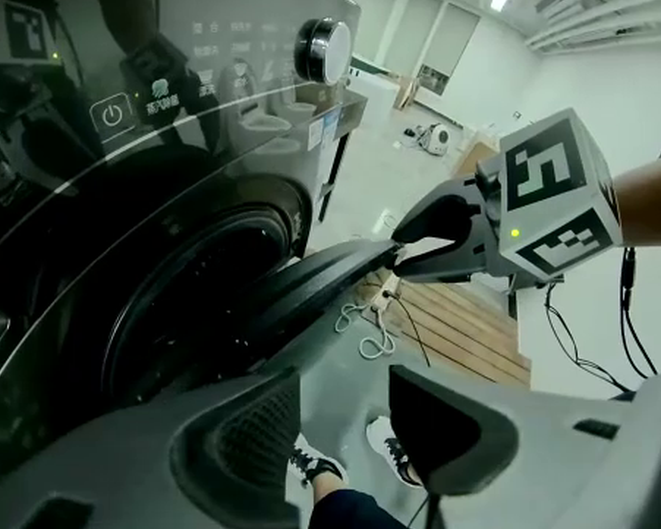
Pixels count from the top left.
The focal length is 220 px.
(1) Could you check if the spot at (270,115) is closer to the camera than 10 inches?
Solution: Yes.
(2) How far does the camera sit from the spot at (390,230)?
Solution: 65.6 inches.
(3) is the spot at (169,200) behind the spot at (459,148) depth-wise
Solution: No.
